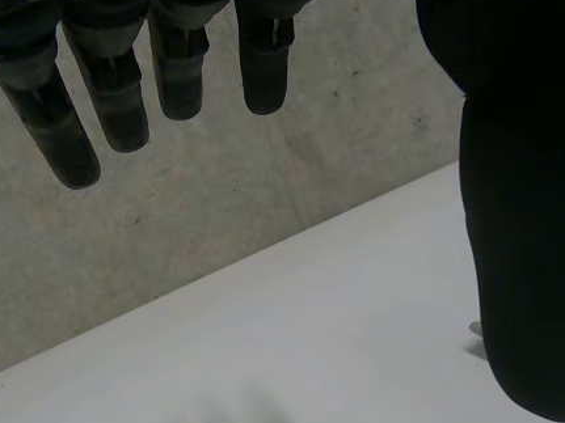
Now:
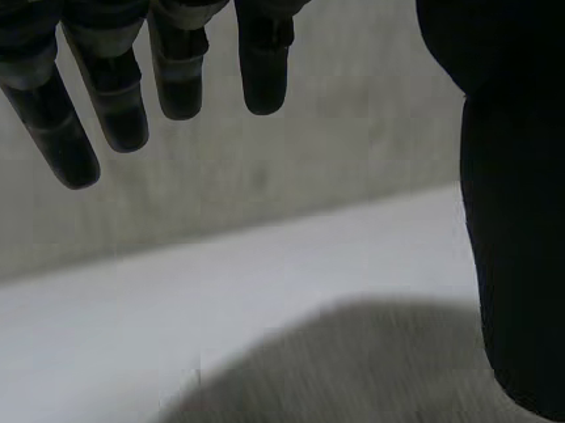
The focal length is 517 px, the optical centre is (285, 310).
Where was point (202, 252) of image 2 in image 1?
[386, 204]
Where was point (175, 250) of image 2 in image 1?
[357, 210]
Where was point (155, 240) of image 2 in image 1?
[336, 204]
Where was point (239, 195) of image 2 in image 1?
[404, 146]
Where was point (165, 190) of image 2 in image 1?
[338, 155]
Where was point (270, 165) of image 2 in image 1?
[428, 111]
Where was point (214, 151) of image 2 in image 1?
[375, 108]
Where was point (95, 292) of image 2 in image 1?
[310, 254]
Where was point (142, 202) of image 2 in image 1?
[320, 171]
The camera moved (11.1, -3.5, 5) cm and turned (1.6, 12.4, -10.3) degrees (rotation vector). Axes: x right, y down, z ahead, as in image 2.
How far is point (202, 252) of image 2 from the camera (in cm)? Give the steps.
Same point in image 1: (386, 204)
Lens distortion: small
With the camera's turn undone = (386, 204) rotated by (-1.6, -12.4, 10.3) degrees = (289, 230)
Shift in x = 289 - 202 = 87 px
Pixels from centre = 289 - 285 = 4 px
Depth = (focal length * move right - pixels from centre * move ahead) / shift = (517 * 11.1 - 4 * 5) / 87 = (5738.7 - 20) / 87 = 5718.7 / 87 = 65.7 cm
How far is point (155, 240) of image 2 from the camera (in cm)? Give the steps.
Same point in image 1: (336, 204)
Lens distortion: small
With the camera's turn undone = (336, 204) rotated by (-1.6, -12.4, 10.3) degrees = (241, 220)
Shift in x = 241 - 155 = 86 px
Pixels from centre = 241 - 285 = -44 px
Depth = (focal length * move right - pixels from centre * move ahead) / shift = (517 * 11.1 - (-44) * 5) / 86 = (5738.7 - (-220)) / 86 = 5958.7 / 86 = 69.3 cm
